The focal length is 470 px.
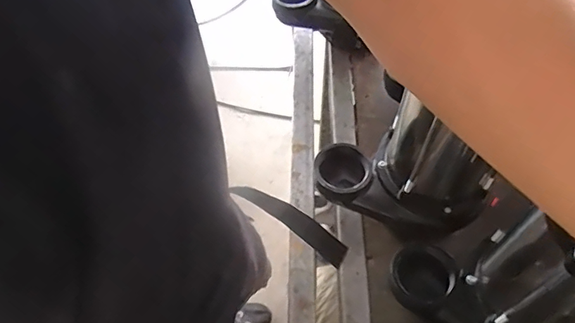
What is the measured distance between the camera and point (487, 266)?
0.537 meters

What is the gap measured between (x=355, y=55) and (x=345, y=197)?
0.316 meters

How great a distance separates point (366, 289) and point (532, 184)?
41.9 cm

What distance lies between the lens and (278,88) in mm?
1717

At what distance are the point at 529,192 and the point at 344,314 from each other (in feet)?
1.343

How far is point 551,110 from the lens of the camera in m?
0.206

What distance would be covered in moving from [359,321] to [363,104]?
382 millimetres

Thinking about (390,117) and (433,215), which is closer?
(433,215)

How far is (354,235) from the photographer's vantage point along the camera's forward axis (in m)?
0.659

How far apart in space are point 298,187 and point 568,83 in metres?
0.516

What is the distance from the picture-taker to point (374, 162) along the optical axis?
0.623 meters

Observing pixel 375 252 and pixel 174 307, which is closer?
pixel 174 307

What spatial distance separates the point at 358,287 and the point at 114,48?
469 millimetres

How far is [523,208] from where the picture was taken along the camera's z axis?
64.0 cm

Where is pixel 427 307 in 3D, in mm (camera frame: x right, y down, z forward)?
(157, 164, 526)

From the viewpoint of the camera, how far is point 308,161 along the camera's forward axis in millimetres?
717

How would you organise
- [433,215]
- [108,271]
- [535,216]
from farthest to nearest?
1. [433,215]
2. [535,216]
3. [108,271]

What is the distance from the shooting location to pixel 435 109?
0.269m

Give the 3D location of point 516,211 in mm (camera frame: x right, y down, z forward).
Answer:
(316, 69, 648)

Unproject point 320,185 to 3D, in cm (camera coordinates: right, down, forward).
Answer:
(4.2, 3.0, 59.7)

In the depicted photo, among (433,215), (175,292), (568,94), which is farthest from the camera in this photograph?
(433,215)

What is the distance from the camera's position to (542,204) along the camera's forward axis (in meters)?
0.235

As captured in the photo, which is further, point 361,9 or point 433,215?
point 433,215
